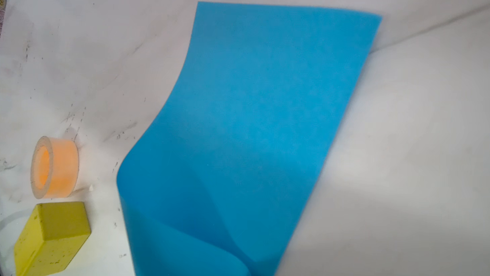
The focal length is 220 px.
- Is the orange tape roll neither left of the centre nor in the exact middle of the photo?
= no
- If you covered the half of the photo that doesn't show the orange tape roll, which half would stay visible, left or right?
= left
